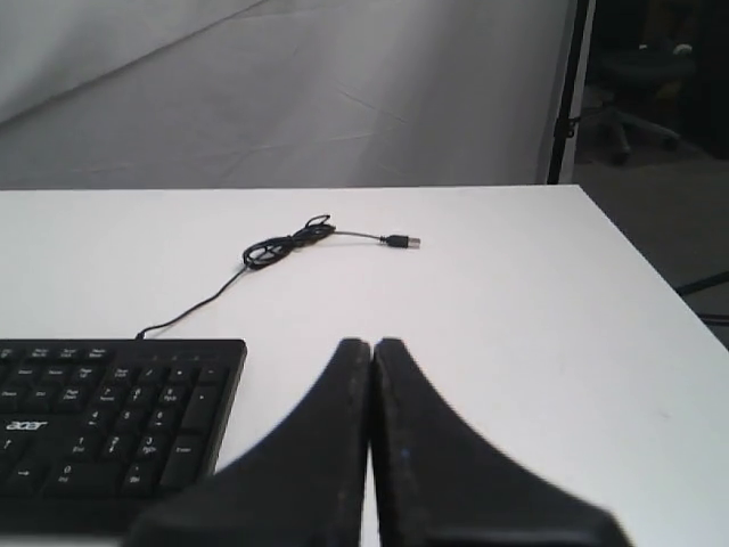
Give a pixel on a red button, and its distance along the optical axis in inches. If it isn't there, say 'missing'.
missing
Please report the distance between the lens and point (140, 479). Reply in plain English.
Roughly 11 in from the viewpoint.
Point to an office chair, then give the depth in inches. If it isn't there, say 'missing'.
(638, 80), 95 in
